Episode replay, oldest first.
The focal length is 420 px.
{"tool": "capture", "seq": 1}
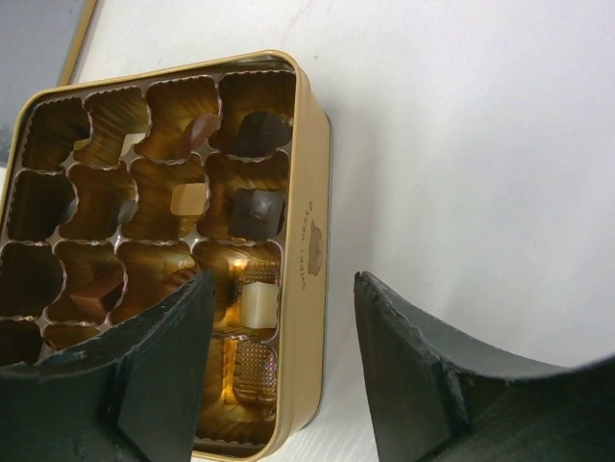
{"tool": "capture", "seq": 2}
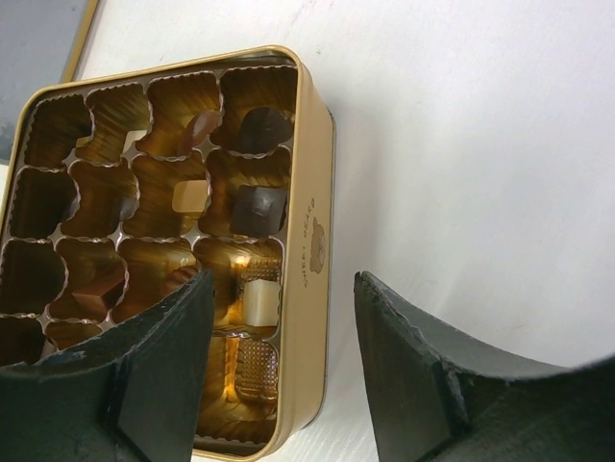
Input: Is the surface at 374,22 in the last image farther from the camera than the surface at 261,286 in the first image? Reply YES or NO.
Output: YES
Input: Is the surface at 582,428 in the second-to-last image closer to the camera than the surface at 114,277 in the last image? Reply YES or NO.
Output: YES
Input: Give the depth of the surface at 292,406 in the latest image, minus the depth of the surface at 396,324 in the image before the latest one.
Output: 7.5cm
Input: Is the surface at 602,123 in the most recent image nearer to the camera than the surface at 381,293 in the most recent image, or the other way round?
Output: the surface at 381,293 in the most recent image
